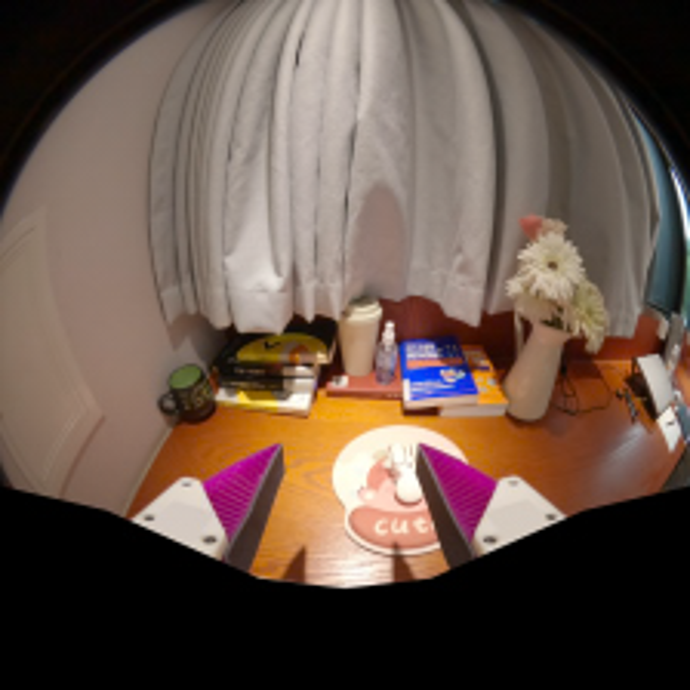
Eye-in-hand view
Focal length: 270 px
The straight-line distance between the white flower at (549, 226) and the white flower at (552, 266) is 0.078 m.
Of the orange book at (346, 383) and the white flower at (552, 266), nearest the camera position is the white flower.
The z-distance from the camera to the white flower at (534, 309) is 0.346 m.
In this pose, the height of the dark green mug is 0.100 m.
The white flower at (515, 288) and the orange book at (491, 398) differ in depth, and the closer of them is the white flower.
